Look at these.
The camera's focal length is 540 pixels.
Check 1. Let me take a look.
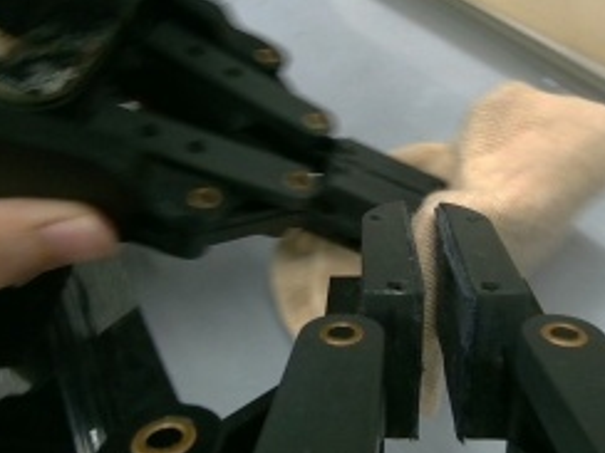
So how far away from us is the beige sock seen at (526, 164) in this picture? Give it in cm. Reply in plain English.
The depth of the beige sock seen at (526, 164) is 9.6 centimetres.
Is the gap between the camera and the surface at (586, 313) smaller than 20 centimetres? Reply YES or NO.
YES
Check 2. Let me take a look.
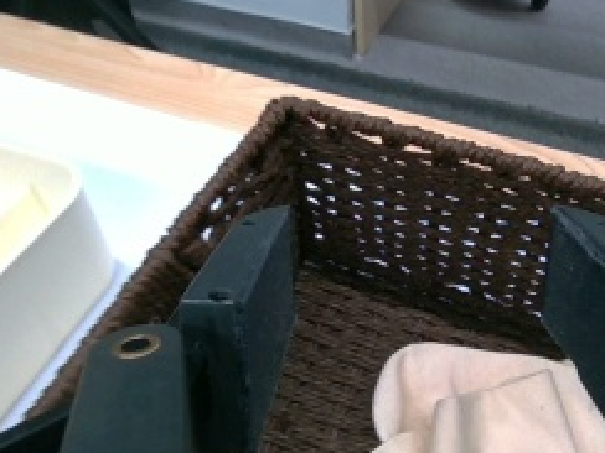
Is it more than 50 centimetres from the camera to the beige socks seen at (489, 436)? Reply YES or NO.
NO
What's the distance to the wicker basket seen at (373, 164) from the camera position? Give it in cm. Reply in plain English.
In camera coordinates, the wicker basket seen at (373, 164) has a depth of 25.5 centimetres.
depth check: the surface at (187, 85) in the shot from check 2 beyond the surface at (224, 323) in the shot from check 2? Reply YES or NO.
YES
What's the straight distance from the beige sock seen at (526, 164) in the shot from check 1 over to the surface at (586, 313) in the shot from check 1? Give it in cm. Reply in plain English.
The 3D distance between the beige sock seen at (526, 164) in the shot from check 1 and the surface at (586, 313) in the shot from check 1 comes to 6.4 centimetres.
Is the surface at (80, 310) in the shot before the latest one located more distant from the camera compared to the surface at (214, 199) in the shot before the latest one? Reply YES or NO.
YES
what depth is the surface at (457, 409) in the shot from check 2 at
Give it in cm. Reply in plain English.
The z-distance from the camera to the surface at (457, 409) in the shot from check 2 is 22.6 centimetres.
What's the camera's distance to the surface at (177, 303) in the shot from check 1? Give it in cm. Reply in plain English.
Measured from the camera, the surface at (177, 303) in the shot from check 1 is 19.2 centimetres away.
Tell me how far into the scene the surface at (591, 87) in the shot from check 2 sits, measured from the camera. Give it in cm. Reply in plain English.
The estimated depth of the surface at (591, 87) in the shot from check 2 from the camera is 138.1 centimetres.
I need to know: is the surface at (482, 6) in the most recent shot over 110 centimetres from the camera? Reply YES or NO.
YES
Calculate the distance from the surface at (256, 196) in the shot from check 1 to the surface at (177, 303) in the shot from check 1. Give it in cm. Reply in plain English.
The direct distance between the surface at (256, 196) in the shot from check 1 and the surface at (177, 303) in the shot from check 1 works out to 8.4 centimetres.
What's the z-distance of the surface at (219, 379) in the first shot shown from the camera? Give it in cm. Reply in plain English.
The picture puts the surface at (219, 379) in the first shot shown at a depth of 16.9 centimetres.
